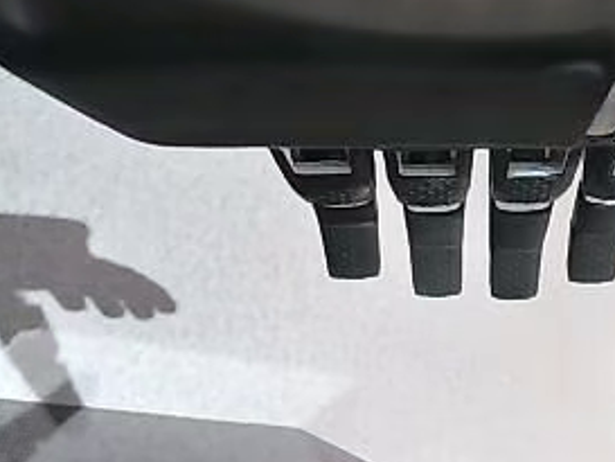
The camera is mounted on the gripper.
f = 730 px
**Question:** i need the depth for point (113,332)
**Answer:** 57.4 cm.

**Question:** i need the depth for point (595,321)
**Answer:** 82.8 cm.

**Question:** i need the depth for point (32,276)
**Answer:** 55.6 cm.

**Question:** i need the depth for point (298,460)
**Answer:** 50.8 cm.

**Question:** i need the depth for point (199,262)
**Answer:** 60.8 cm.

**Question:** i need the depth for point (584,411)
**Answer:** 80.8 cm.

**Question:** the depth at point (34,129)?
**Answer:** 56.9 cm.

